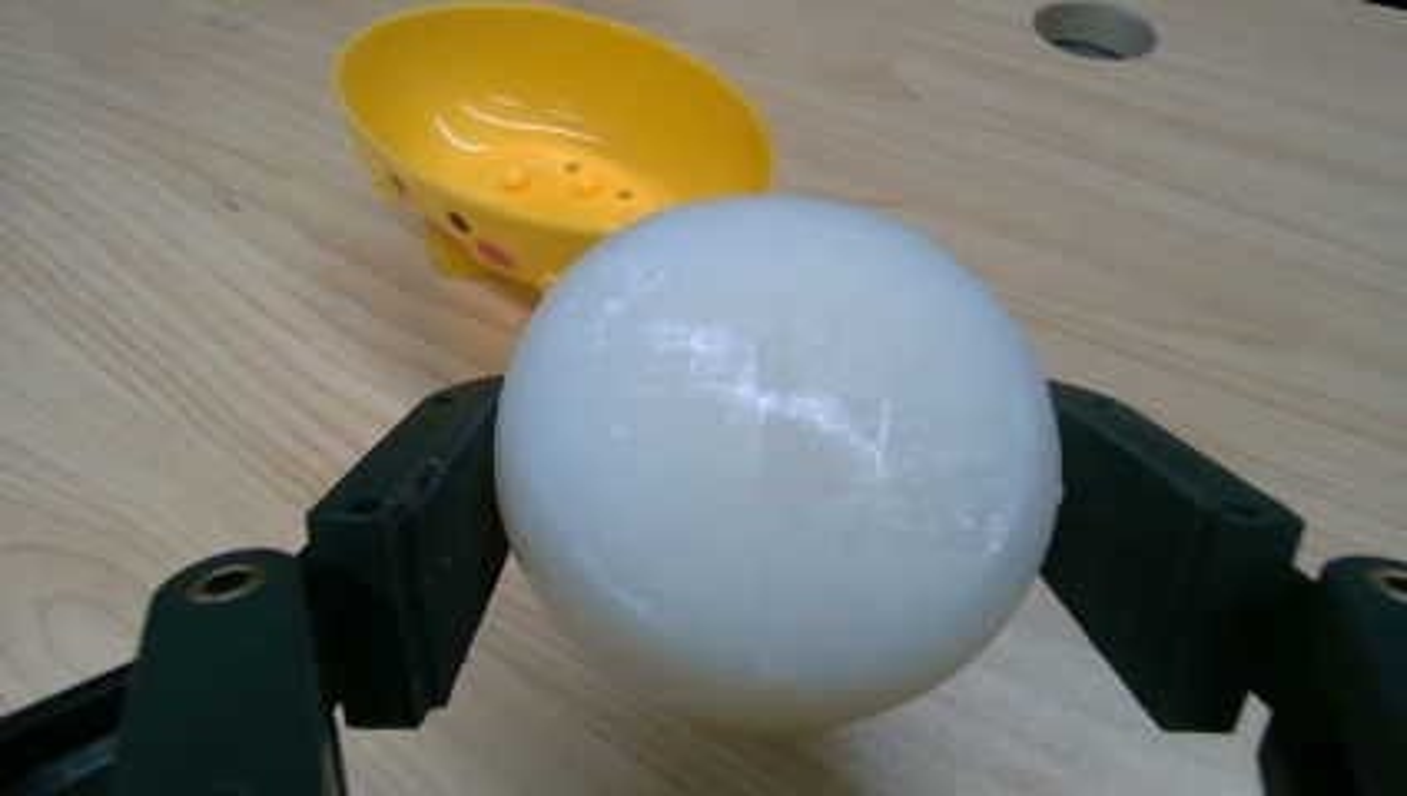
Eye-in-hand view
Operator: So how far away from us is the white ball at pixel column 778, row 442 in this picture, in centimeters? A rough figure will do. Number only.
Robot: 7
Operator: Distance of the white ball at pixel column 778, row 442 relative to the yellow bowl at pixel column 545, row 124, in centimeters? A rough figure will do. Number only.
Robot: 17
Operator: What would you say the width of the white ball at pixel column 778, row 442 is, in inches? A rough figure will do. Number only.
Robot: 2
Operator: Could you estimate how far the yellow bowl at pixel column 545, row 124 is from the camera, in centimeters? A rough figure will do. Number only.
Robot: 21
